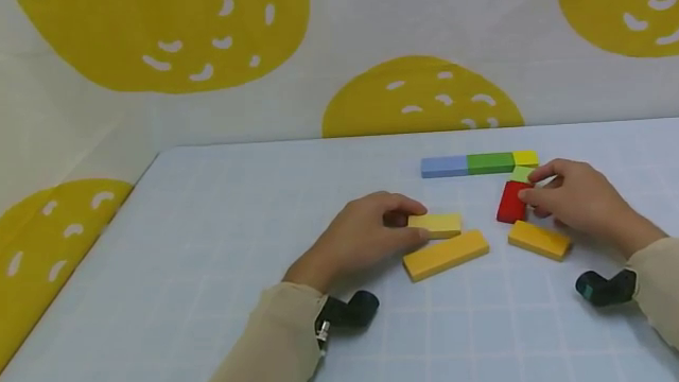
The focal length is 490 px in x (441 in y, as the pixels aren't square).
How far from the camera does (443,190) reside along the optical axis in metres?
0.61

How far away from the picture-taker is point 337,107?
724 mm

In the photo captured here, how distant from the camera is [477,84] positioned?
65.4 centimetres

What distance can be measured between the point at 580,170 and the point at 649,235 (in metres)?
0.10

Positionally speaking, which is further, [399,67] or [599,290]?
[399,67]

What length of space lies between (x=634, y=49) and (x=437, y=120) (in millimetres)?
289

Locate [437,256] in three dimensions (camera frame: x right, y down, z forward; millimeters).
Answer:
(107, 79, 537)

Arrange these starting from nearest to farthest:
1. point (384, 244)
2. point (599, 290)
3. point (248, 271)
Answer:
point (599, 290)
point (384, 244)
point (248, 271)

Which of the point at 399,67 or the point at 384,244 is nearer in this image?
the point at 384,244

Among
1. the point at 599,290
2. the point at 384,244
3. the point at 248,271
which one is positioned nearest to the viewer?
the point at 599,290

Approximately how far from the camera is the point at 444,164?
25.06 inches

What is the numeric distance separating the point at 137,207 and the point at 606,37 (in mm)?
657

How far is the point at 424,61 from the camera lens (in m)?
0.64

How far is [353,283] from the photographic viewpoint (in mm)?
505

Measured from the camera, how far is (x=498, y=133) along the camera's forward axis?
676 mm

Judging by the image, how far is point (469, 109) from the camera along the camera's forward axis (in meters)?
0.69

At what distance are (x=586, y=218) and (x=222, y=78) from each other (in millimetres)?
517

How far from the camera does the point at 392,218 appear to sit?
58.0cm

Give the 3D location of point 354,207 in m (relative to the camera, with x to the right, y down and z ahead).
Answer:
(0.018, 0.019, 0.530)

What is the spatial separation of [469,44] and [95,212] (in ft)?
1.72

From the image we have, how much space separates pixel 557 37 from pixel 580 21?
0.04m

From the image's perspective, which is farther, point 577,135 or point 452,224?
point 577,135

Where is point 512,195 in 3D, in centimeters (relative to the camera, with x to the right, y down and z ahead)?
(20.6, 0.8, 57.2)
